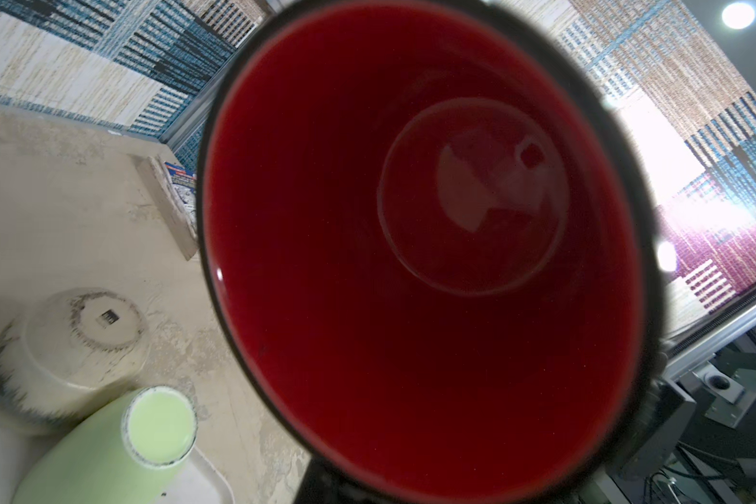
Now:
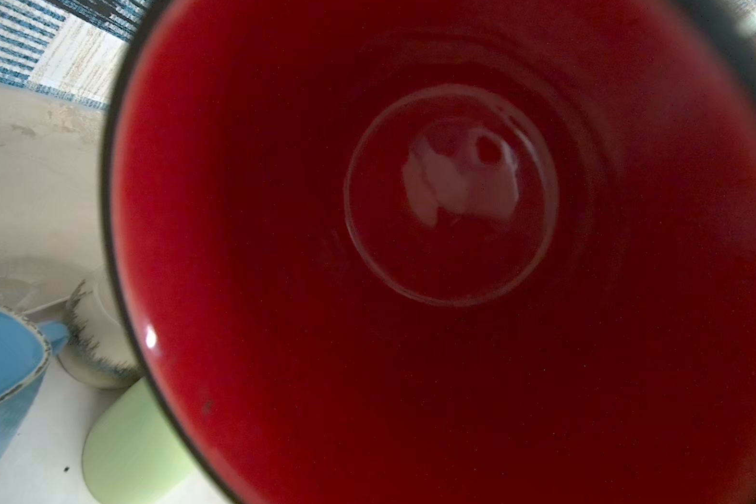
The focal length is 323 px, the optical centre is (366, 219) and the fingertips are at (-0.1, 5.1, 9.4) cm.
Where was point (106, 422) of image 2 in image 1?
[41, 469]
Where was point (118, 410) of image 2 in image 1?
[59, 452]
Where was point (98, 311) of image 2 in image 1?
[25, 359]
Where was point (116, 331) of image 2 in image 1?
[49, 378]
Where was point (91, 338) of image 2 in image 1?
[17, 388]
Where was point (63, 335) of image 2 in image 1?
out of view
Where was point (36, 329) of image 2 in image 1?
out of view
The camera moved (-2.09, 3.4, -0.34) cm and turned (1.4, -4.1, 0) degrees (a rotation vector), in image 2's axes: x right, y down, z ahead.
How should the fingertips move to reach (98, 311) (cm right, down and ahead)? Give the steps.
Same point in image 1: (25, 359)
Lens distortion: small
Without the rotation = (25, 359) rotated by (-1.4, 4.1, 0) degrees = (67, 358)
Disparity in y = 358 - 311 = 47 px
Pixels from centre = 358 - 219 = 139 px
Depth = (focal length * move down - pixels from centre * move ahead) / disparity = (323 * 3.4 - 139 * (-0.34)) / 47 = (1098.2 - (-47.26)) / 47 = 1145.46 / 47 = 24.4 cm
Right of the camera ~ -20.3 cm
Down from the camera ~ 6.5 cm
Offset = (right, down, depth) - fingertips = (-20.3, 6.5, 24.4) - (-0.1, 5.1, 9.4) = (-20.2, 1.4, 15.0) cm
Is that point where the fingertips would close? no
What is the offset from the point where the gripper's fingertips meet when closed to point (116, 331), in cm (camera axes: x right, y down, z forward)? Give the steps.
Same point in image 1: (49, 378)
Lens distortion: small
Without the rotation = (49, 378) rotated by (-1.4, 4.1, 0) degrees = (88, 377)
Disparity in y = 377 - 331 = 46 px
Pixels from centre = 377 - 219 = 158 px
Depth = (focal length * move down - pixels from centre * move ahead) / disparity = (323 * 3.4 - 158 * (-0.34)) / 46 = (1098.2 - (-53.72)) / 46 = 1151.92 / 46 = 25.0 cm
Right of the camera ~ -19.3 cm
Down from the camera ~ 8.1 cm
Offset = (right, down, depth) - fingertips = (-19.3, 8.1, 25.0) - (-0.1, 5.1, 9.4) = (-19.2, 3.0, 15.6) cm
Is that point where the fingertips would close? no
